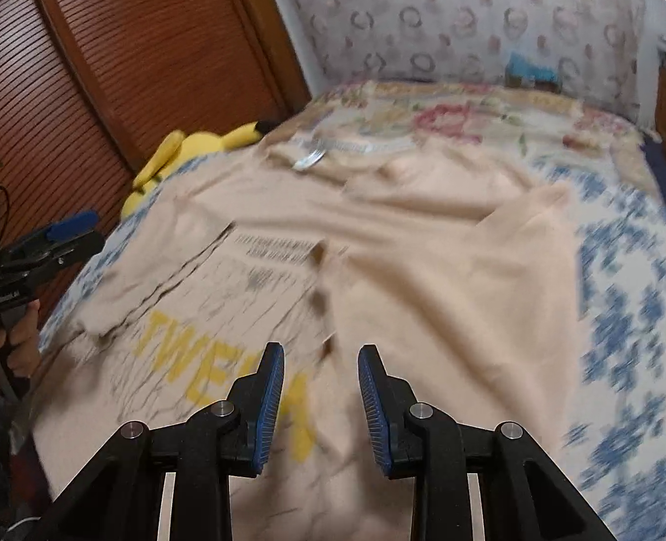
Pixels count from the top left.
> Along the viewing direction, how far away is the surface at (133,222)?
37.6 cm
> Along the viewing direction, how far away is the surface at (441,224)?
20.3 cm
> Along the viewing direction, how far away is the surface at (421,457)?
6.3 cm
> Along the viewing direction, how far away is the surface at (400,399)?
8.5 cm
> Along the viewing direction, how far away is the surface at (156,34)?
63.1 cm
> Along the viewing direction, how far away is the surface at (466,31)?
122.3 cm
